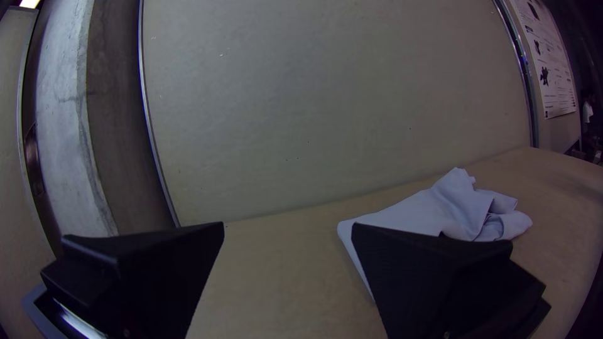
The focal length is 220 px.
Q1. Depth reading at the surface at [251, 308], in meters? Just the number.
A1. 0.238

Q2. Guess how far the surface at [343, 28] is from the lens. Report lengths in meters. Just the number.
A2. 0.494

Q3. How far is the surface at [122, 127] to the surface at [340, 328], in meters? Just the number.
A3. 0.690

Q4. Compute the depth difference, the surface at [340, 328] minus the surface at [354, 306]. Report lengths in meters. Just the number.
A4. -0.029

